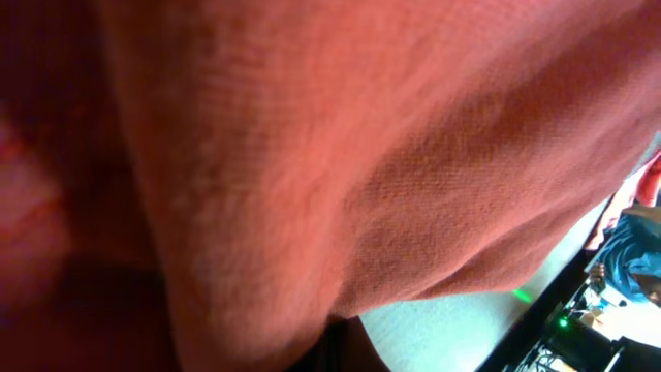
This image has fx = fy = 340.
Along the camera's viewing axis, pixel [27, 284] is 2.3 in out.
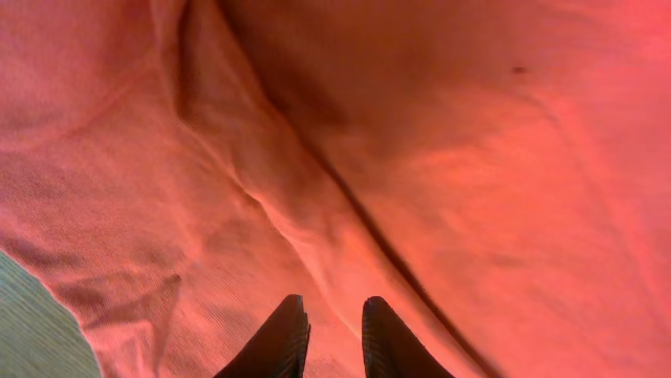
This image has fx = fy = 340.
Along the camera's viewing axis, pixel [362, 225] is 5.4 in out.
